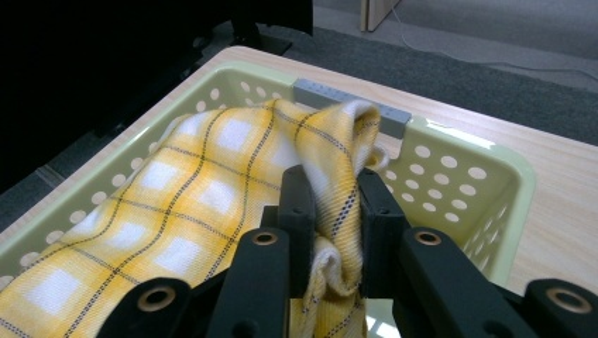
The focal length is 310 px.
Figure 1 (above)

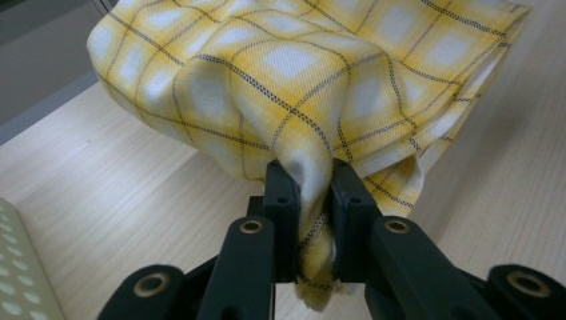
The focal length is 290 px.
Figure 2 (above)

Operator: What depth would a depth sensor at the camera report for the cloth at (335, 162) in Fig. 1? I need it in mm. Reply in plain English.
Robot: Seen from the camera, the cloth at (335, 162) in Fig. 1 lies at a depth of 85 mm.
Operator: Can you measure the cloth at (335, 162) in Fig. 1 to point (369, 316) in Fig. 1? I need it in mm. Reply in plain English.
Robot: The cloth at (335, 162) in Fig. 1 and point (369, 316) in Fig. 1 are 145 mm apart.
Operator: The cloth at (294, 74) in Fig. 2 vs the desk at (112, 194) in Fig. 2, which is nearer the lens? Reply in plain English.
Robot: Between the cloth at (294, 74) in Fig. 2 and the desk at (112, 194) in Fig. 2, the one that comes first in depth is the cloth.
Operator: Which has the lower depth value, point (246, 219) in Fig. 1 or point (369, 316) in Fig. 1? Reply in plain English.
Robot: From the camera's viewpoint, the closer of point (246, 219) in Fig. 1 and point (369, 316) in Fig. 1 is point (246, 219) in Fig. 1.
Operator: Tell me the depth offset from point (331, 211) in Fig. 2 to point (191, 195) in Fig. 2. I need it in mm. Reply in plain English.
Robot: Point (191, 195) in Fig. 2 sits deeper in the scene than point (331, 211) in Fig. 2, by 117 mm.
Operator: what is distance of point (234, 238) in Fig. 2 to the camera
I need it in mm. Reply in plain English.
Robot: The depth of point (234, 238) in Fig. 2 is 66 mm.
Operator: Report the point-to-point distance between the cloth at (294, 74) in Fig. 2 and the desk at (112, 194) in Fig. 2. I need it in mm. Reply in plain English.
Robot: As the crow flies, the cloth at (294, 74) in Fig. 2 to the desk at (112, 194) in Fig. 2 is 203 mm.
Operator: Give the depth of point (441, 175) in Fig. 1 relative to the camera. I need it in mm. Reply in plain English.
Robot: The z-distance from the camera to point (441, 175) in Fig. 1 is 179 mm.
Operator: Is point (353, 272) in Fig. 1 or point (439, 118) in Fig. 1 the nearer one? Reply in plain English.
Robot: Point (353, 272) in Fig. 1 and point (439, 118) in Fig. 1 differ in depth, and the closer of them is point (353, 272) in Fig. 1.
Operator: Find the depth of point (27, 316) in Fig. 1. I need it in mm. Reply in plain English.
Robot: The camera's distance to point (27, 316) in Fig. 1 comes out to 80 mm.
